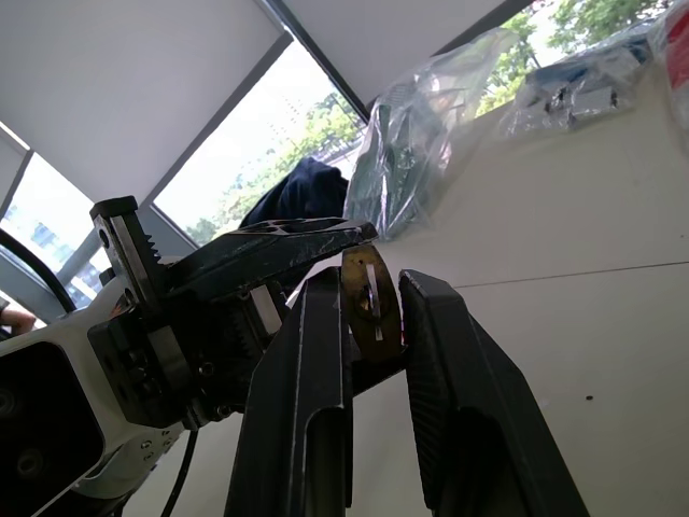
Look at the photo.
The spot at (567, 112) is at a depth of 0.418 m.
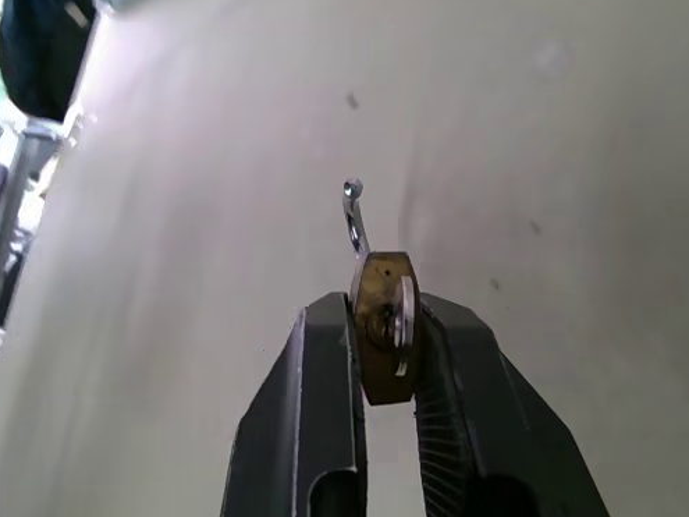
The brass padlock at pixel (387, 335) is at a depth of 0.091 m.
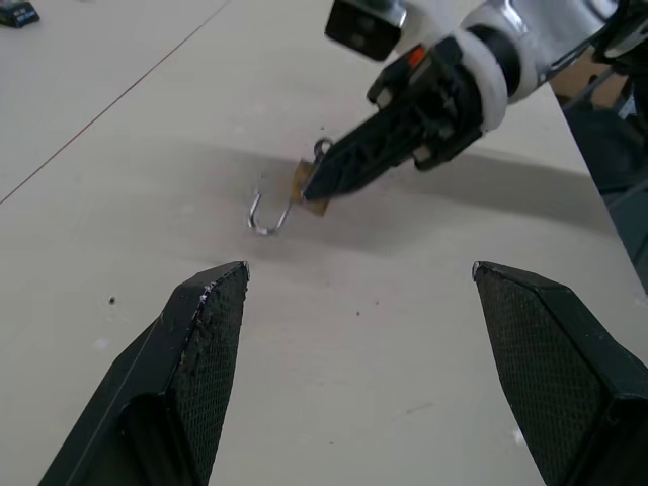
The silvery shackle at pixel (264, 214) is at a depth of 0.219 m.
